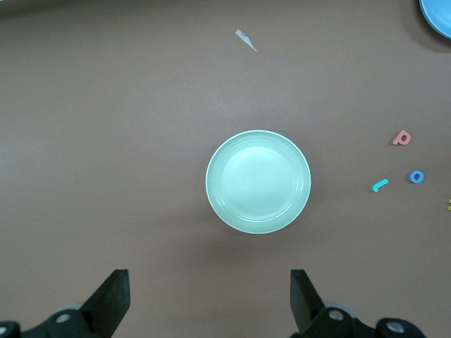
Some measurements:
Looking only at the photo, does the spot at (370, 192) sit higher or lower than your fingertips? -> Higher.
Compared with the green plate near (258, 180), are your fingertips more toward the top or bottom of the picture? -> Bottom.
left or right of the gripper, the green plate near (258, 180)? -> Right.
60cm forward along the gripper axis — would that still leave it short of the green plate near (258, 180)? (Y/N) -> N.
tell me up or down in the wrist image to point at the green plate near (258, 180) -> Up.
